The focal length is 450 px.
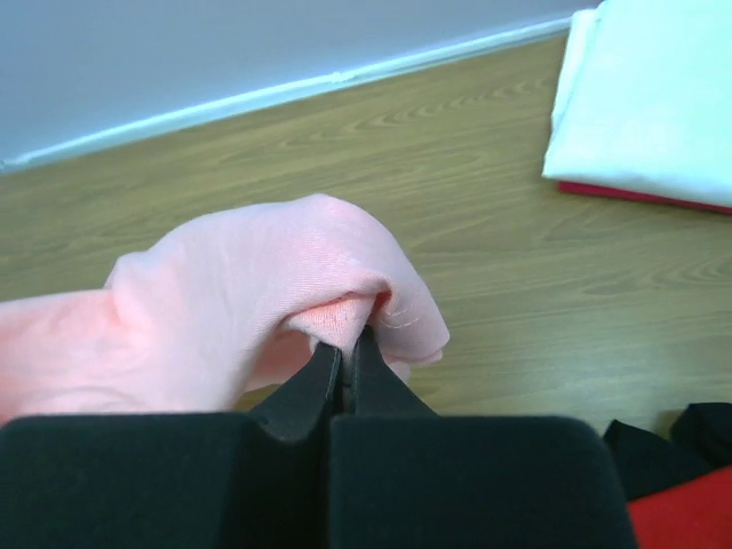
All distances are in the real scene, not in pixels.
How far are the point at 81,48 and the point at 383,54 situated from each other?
364 mm

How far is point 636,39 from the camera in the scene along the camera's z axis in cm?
40.9

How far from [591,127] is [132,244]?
55.3cm

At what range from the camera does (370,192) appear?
0.509 metres

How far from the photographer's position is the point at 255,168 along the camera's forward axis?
56.7 cm

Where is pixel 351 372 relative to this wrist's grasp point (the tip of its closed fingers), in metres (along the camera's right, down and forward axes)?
(0.002, 0.003, -0.040)

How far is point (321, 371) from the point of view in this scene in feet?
0.343

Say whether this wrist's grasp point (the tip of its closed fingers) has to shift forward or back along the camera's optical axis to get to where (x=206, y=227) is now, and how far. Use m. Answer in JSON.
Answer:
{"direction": "forward", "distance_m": 0.033}

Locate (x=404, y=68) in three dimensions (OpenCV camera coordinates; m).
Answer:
(0.043, -0.258, 0.551)

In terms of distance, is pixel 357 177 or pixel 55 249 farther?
pixel 55 249

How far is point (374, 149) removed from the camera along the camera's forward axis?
524 mm

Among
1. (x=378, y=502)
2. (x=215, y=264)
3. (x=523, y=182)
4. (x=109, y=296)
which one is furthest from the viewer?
(x=523, y=182)

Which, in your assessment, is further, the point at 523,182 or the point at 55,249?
the point at 55,249

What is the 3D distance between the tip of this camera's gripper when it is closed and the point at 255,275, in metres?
0.040

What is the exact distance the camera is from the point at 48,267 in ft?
2.030

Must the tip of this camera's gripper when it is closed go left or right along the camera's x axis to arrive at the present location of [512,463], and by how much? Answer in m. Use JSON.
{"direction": "right", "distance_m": 0.016}

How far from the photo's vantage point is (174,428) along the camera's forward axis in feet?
0.111

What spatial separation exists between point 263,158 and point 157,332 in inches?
16.13

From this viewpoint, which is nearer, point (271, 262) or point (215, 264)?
point (271, 262)

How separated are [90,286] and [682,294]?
669 mm

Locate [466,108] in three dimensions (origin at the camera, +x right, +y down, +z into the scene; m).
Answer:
(0.110, -0.191, 0.507)

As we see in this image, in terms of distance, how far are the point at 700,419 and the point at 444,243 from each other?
0.843 feet

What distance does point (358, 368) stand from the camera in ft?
0.345

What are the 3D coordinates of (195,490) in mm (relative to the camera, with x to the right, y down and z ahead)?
(-12, 15, 31)

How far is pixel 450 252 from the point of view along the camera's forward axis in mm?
461

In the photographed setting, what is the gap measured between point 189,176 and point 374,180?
260 mm

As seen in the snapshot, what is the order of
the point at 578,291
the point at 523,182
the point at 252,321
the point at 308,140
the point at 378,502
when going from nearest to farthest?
1. the point at 378,502
2. the point at 252,321
3. the point at 578,291
4. the point at 523,182
5. the point at 308,140
